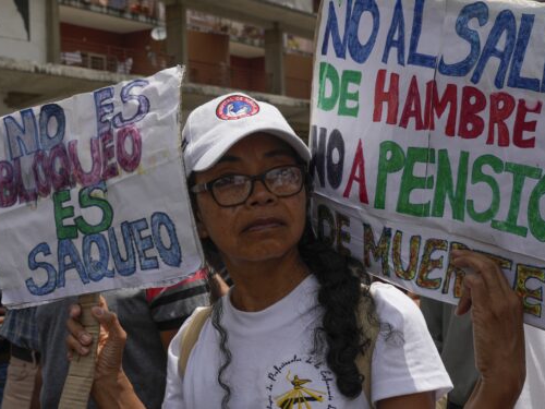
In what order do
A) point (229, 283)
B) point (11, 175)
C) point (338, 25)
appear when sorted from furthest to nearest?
point (229, 283), point (11, 175), point (338, 25)

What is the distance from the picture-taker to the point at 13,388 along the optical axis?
3.78 metres

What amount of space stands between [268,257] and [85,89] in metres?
16.2

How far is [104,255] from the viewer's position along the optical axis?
2.16 m

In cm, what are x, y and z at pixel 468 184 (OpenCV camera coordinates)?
(42, -4, 176)

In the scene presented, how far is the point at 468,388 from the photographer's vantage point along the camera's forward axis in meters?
2.86

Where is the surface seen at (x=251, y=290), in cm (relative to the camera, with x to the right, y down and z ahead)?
(-5, 20, 185)

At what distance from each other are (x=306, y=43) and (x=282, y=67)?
20.1 feet

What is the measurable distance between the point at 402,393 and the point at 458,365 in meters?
1.34

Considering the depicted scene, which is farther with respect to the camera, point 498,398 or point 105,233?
point 105,233

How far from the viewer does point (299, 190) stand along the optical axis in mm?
1825

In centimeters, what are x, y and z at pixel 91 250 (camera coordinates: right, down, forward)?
(-48, 12, 219)

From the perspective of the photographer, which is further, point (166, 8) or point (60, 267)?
point (166, 8)

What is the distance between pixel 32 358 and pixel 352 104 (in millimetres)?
2350

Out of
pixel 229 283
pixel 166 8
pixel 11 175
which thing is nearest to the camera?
pixel 11 175

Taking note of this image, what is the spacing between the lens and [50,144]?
2285 mm

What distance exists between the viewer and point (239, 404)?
171cm

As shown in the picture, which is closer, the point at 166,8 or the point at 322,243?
the point at 322,243

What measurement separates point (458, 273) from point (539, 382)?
0.86m

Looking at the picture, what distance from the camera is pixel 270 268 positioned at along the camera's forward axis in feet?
5.99

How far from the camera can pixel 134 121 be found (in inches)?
81.6

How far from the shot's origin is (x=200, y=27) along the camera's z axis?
25977mm

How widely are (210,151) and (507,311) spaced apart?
707mm
